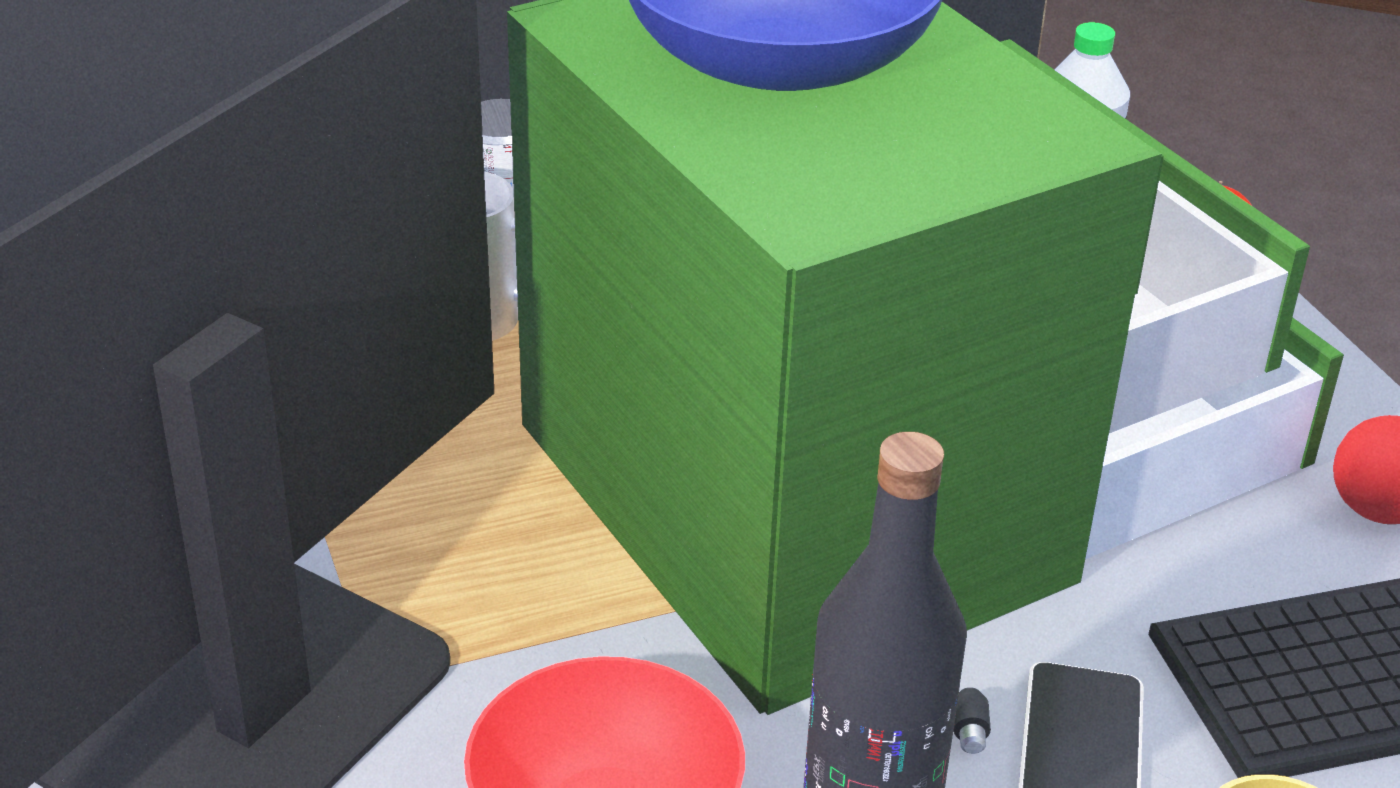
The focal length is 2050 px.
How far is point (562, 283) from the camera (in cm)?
131.1
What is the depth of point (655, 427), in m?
1.25
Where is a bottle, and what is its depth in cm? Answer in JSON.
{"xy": [889, 642], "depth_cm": 100.4}
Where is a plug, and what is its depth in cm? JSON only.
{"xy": [972, 720], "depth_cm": 121.6}
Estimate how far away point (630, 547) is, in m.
1.34
